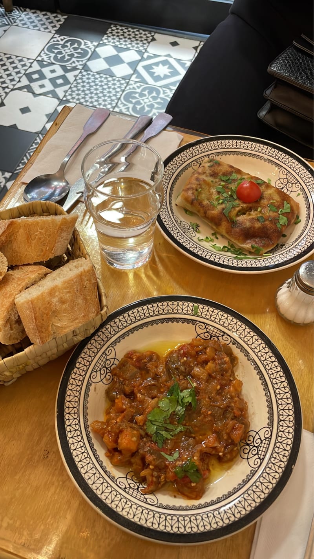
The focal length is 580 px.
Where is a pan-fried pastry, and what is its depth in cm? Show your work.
Position in the image: (234, 211)
Endpoints: (188, 180), (285, 229)
Size in pixels = sqrt((285 - 188)^2 + (229 - 180)^2) = 109 px
Physical size ≈ 11.4 cm
Depth = focal length * physical size / size in pixels = 580 * 11.4 / 109 = 60.7 cm
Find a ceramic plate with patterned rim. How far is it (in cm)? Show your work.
Position in the image: (231, 483)
Endpoints: (92, 335), (266, 506)
Size in pixels = sqrt((266 - 92)^2 + (506 - 335)^2) = 244 px
Physical size ≈ 19.5 cm
Depth = focal length * physical size / size in pixels = 580 * 19.5 / 244 = 46.4 cm
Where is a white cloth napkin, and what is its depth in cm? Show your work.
Position in the image: (100, 136)
Endpoints: (24, 175), (180, 135)
Size in pixels = sqrt((180 - 24)^2 + (175 - 135)^2) = 161 px
Physical size ≈ 18.6 cm
Depth = focal length * physical size / size in pixels = 580 * 18.6 / 161 = 67.0 cm
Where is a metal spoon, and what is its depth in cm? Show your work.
Position in the image: (57, 179)
Endpoints: (33, 201), (106, 109)
Size in pixels = sqrt((106 - 33)^2 + (201 - 109)^2) = 117 px
Physical size ≈ 12.4 cm
Depth = focal length * physical size / size in pixels = 580 * 12.4 / 117 = 61.5 cm
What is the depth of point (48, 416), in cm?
49.2
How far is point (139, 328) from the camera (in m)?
0.515
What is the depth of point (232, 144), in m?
0.654
